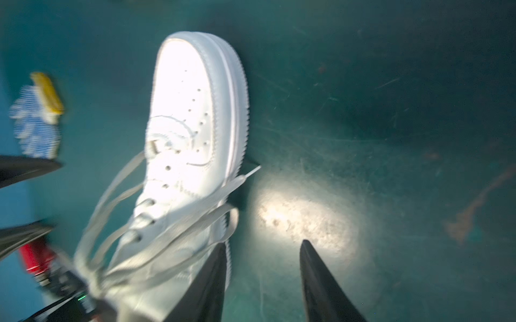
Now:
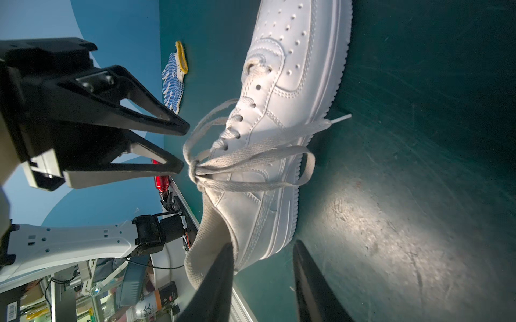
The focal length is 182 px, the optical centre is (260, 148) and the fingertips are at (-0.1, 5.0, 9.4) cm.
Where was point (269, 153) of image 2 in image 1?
[192, 228]
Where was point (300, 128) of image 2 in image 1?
[218, 193]
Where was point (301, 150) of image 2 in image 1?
[223, 211]
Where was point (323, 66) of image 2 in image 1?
[230, 135]
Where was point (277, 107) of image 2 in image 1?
[192, 182]
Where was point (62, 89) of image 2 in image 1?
out of view
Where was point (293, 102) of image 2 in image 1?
[208, 173]
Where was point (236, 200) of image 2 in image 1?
[162, 290]
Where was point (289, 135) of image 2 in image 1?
[209, 203]
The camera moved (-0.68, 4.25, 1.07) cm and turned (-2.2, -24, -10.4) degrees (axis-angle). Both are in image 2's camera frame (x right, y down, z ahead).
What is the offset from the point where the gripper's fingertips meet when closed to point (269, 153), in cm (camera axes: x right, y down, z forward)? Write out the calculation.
Match in image 1: (192, 228)
Lens distortion: small, but non-square pixels can throw off triangulation
Estimated depth ≈ 14.2 cm
Right of the camera = (x − centre x) × depth ÷ focal length = (269 − 260) × 14.2 ÷ 182 = 0.7 cm
Down from the camera = (y − centre y) × depth ÷ focal length = (153 − 148) × 14.2 ÷ 182 = 0.4 cm
Offset = (right, down, depth) − fingertips = (0.7, 0.4, 14.2) − (-0.1, 5.0, 9.4) = (0.8, -4.6, 4.8) cm
Between the fingers? no
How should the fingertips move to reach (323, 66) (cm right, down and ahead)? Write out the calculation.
Match in image 1: (230, 135)
Lens distortion: small
Corrected for the turn = (230, 135) rotated by (2.2, 24, 10.4) degrees = (311, 129)
Parallax in y = 129 − 66 = 63 px
Pixels from centre = 129 − 148 = -19 px
Depth = (focal length × move down − pixels from centre × move ahead) ÷ parallax = (182 × 4.25 − (-19) × 1.07) ÷ 63 = (773.5 − (-20.33)) ÷ 63 = 793.83 ÷ 63 = 12.6 cm
Right of the camera ≈ 4.4 cm
Down from the camera ≈ -5.3 cm
Offset = (right, down, depth) − fingertips = (4.4, -5.3, 12.6) − (-0.1, 5.0, 9.4) = (4.5, -10.3, 3.2) cm
Between the fingers? no
